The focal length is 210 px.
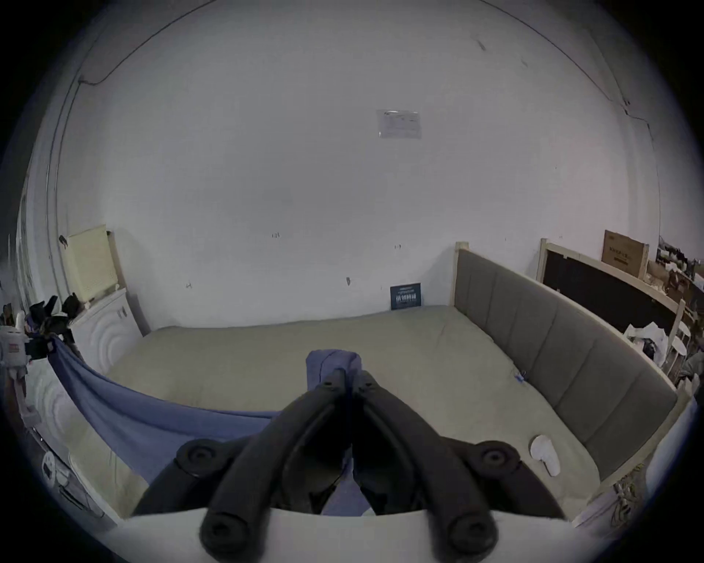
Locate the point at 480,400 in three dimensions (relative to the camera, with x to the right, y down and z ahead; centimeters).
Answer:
(38.9, 35.8, 48.6)

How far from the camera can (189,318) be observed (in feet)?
3.60

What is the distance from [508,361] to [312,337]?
830 mm

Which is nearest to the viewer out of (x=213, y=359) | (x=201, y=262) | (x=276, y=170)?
(x=213, y=359)

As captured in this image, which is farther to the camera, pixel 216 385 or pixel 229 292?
pixel 229 292

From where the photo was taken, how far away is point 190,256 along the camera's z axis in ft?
3.21

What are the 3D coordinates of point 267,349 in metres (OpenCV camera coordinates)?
(-0.387, 0.307, 0.870)

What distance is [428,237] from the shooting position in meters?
1.04

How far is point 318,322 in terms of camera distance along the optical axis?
42.61 inches

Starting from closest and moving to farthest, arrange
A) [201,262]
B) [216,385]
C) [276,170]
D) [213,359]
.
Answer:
[216,385] < [213,359] < [276,170] < [201,262]

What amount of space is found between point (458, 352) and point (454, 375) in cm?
12.7

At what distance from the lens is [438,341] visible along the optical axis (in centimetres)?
80.1

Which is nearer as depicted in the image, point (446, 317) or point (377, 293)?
point (446, 317)

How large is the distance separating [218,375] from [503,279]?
1195 mm

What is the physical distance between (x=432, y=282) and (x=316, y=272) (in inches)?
25.50

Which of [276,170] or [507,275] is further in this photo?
[276,170]

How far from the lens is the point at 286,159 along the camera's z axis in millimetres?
865

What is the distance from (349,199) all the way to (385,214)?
0.19 meters

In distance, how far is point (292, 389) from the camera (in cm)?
64.2

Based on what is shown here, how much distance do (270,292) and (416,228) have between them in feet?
2.79

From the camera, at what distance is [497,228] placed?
104.5cm

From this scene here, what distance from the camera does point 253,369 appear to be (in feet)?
2.43

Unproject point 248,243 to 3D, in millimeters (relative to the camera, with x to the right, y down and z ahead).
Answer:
(-538, -202, 987)
